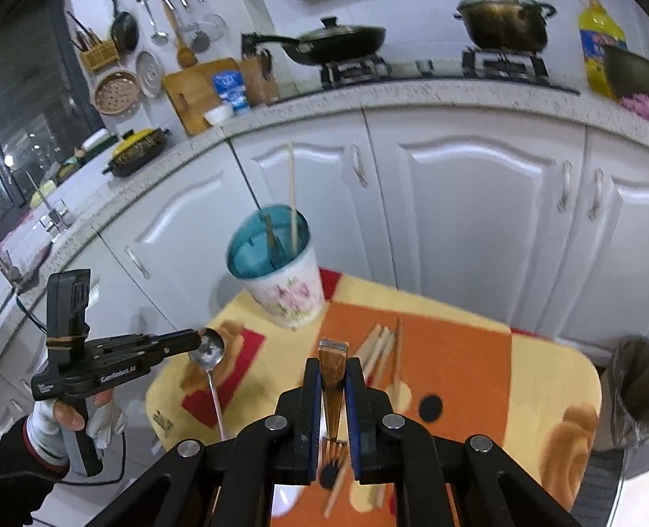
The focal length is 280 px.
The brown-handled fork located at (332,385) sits 11.1 cm from the camera.
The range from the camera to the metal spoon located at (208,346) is 26.2 cm.
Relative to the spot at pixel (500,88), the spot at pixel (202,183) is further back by 41.1 cm.
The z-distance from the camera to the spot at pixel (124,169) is 79.5 cm.
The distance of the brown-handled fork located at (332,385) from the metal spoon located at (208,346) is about 19.8 cm.
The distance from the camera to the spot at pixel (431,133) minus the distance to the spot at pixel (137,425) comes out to -13.8 cm.
